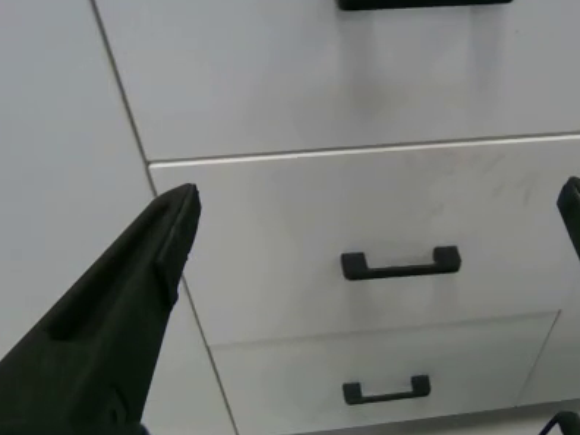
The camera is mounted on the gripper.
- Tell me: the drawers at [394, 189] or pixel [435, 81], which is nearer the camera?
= pixel [435, 81]
